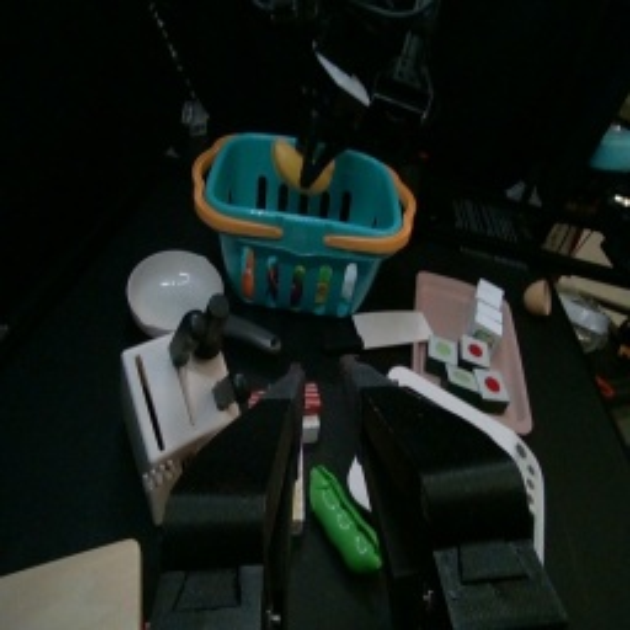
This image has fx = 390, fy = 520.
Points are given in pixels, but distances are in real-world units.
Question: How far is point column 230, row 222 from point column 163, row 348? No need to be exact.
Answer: Roughly 15 centimeters.

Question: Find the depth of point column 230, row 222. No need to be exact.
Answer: Roughly 39 centimeters.

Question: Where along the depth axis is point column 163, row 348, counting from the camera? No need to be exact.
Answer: Roughly 27 centimeters.

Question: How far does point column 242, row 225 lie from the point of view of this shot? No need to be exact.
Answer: Roughly 39 centimeters.

